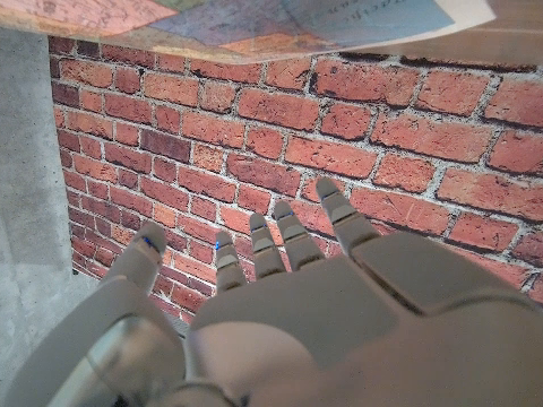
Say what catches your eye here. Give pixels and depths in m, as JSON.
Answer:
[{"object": "brick wall", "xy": [417, 170], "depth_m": 0.537}]

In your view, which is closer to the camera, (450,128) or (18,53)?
(450,128)

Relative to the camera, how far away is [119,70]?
0.638m

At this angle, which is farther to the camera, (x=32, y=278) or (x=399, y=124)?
(x=32, y=278)

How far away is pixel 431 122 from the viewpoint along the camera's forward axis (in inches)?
20.09

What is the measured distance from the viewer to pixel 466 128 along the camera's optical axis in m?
0.502

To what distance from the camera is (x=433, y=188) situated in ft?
1.771

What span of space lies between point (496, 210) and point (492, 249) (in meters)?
0.070

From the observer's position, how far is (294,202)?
0.615 metres

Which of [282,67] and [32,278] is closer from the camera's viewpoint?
[282,67]

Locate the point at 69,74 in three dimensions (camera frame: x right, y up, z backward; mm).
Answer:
(-612, 363, -683)

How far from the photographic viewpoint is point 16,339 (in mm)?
860

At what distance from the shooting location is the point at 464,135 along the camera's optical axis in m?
0.505

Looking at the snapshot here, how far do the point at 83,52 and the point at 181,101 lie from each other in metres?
0.349

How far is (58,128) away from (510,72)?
113.3 cm

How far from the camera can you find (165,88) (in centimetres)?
61.7

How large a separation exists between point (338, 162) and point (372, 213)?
124 mm

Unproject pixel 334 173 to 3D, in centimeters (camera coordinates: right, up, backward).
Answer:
(12.9, 5.9, -57.3)
